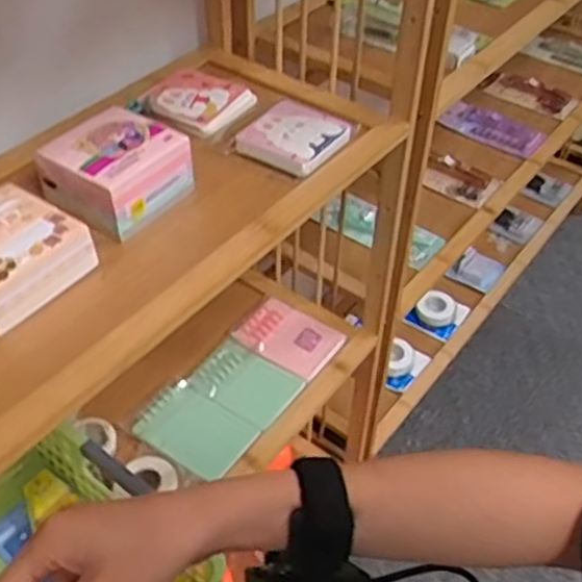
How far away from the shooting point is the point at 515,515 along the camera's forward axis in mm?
407

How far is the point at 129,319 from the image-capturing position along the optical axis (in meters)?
0.45

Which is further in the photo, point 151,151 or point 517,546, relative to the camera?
point 151,151

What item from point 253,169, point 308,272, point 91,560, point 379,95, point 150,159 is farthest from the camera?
point 308,272

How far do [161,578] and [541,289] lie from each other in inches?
48.52

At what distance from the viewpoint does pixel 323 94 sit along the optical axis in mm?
646

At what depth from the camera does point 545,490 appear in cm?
41.5

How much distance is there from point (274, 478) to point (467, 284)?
3.177 ft

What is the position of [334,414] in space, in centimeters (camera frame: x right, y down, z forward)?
(6.5, 18.4, 108.6)

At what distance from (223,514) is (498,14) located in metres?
0.71

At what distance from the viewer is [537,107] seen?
4.020ft

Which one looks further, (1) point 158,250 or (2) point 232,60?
(2) point 232,60

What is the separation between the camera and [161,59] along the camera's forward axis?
0.72 metres

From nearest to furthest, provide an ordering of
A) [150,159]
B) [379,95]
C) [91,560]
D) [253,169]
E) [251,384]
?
[91,560] < [150,159] < [253,169] < [379,95] < [251,384]

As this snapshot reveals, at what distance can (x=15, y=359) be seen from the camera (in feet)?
1.41

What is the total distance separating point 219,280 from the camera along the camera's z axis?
1.564 ft

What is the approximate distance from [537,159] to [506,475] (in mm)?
760

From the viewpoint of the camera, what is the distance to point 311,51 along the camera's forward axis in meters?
0.71

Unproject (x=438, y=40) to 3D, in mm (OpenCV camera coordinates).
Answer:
(120, -203, 581)

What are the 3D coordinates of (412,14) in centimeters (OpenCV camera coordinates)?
(9.5, -21.6, 55.8)

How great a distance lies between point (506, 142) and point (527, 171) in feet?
0.25

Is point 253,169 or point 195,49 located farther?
point 195,49

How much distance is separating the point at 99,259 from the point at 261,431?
11.33 inches
